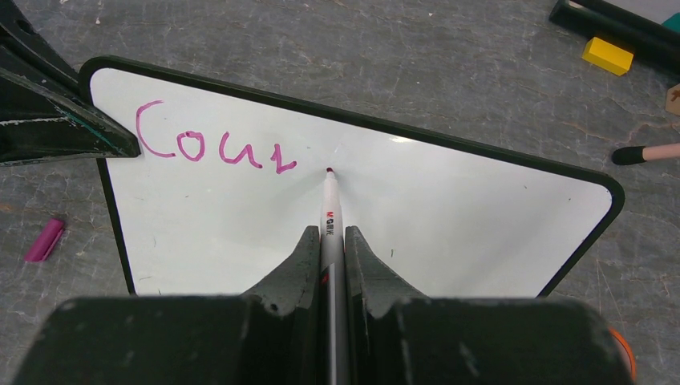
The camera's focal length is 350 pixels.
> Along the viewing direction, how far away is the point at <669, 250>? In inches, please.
Depth: 14.2 in.
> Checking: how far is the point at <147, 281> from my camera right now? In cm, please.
Roughly 27.1 cm.
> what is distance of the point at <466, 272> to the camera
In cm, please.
About 22.9 cm from the camera.
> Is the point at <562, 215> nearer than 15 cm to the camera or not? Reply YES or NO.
NO
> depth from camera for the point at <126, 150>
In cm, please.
Roughly 19.9 cm from the viewpoint.
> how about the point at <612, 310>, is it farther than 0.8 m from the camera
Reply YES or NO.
NO
